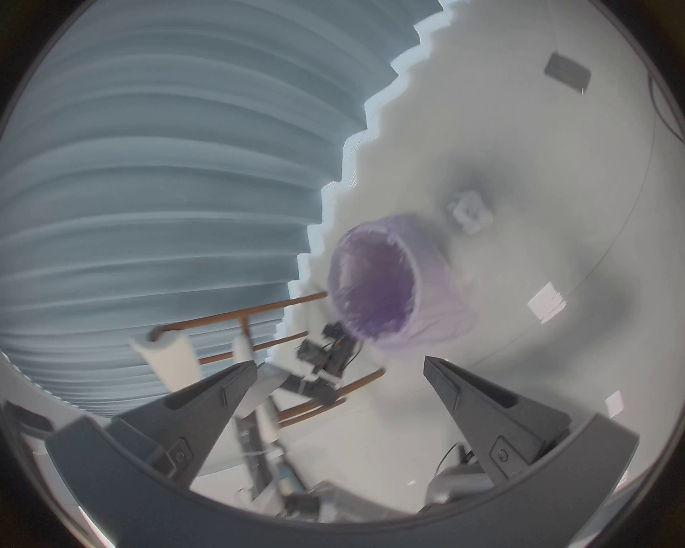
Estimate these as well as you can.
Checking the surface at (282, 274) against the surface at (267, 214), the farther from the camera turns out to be the surface at (282, 274).
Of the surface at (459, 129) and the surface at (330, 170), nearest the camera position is the surface at (459, 129).
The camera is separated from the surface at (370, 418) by 61 centimeters.
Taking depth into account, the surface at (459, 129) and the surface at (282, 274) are 93 centimeters apart.
